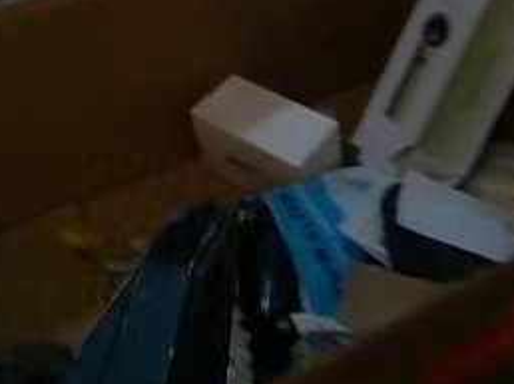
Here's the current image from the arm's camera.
How far away from the viewer does the blue-and-white wrapper @ x=319, y=243 sit? -> approx. 502 mm
how long is the thing, the small white carton @ x=269, y=134 -> approx. 108 mm
What's the 3D distance the opened white product sleeve @ x=467, y=70 to the blue-and-white wrapper @ x=319, y=243? -> approx. 144 mm
